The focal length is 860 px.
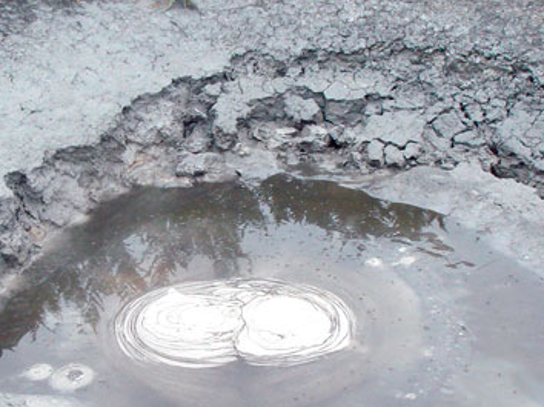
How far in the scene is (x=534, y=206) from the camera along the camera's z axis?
18.3ft

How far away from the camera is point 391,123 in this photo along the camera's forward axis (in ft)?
20.0

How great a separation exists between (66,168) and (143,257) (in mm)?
800

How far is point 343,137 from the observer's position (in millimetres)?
6108

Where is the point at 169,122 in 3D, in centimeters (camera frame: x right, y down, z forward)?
(-71, -56, 595)

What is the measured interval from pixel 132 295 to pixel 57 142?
118 centimetres

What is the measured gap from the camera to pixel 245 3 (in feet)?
21.7

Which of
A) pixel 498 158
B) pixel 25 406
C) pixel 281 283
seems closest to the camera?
pixel 25 406

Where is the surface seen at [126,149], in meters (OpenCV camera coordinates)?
(-0.98, -0.36, 5.79)

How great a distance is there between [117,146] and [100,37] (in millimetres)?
999

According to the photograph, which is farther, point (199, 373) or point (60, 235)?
point (60, 235)

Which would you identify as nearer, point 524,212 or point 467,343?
point 467,343

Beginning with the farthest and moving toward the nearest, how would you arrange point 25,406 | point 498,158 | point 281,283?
1. point 498,158
2. point 281,283
3. point 25,406

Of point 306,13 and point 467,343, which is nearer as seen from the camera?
point 467,343

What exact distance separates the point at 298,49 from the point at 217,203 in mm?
1432

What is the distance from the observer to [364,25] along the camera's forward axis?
6.50 metres

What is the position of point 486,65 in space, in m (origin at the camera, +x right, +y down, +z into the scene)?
(1.53, -0.99, 6.29)

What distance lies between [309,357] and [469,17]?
320 centimetres

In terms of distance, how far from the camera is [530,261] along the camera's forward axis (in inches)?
205

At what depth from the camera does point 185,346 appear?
4.56 m

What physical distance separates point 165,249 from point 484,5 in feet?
10.2

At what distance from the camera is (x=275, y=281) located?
504 cm

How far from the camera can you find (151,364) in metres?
4.46
